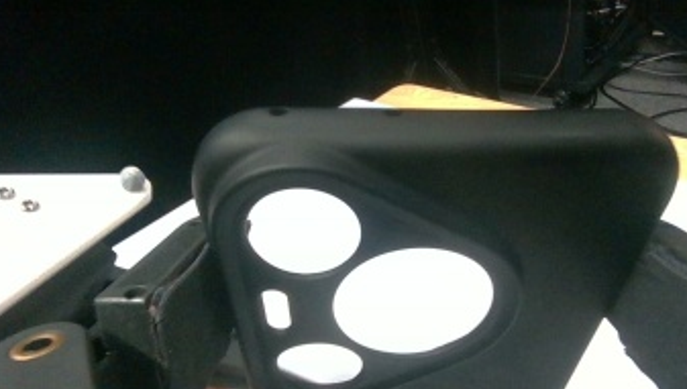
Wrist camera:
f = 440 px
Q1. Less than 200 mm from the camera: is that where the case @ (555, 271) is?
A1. yes

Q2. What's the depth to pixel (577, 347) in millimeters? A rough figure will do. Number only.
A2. 85

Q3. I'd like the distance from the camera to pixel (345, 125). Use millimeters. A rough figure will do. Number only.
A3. 69

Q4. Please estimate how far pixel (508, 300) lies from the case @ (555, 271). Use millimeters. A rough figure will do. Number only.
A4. 10

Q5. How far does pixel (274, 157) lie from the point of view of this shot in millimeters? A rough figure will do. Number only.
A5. 68

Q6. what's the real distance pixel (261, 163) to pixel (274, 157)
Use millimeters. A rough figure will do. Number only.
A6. 2

